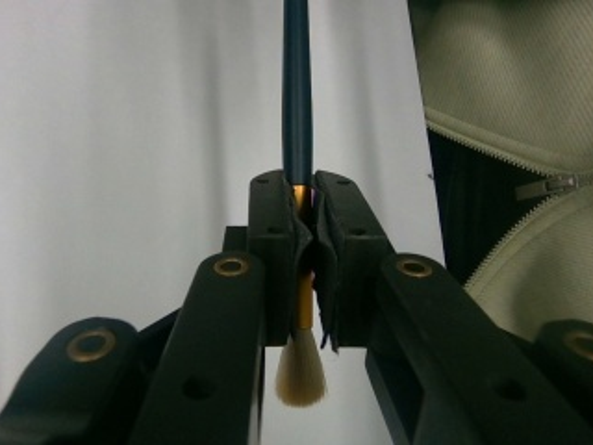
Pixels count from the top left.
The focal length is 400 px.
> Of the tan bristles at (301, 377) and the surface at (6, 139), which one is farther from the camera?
the surface at (6, 139)
